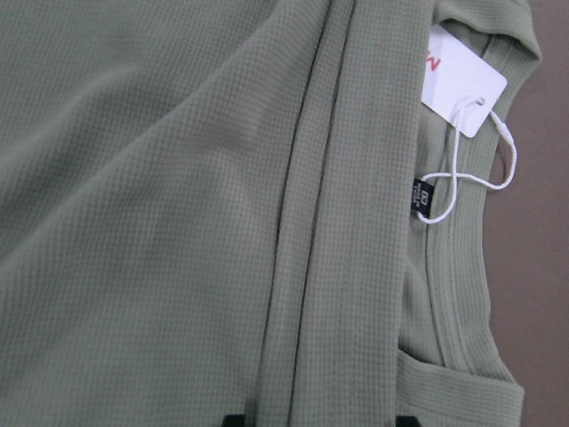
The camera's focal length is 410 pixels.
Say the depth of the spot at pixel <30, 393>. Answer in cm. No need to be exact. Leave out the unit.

14

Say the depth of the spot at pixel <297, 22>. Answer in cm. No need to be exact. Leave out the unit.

17

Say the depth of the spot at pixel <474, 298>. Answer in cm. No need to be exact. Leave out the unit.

17

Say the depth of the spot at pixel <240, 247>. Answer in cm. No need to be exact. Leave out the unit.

16

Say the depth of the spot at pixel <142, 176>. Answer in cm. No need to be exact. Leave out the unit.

15

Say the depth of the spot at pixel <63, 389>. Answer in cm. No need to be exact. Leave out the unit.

14

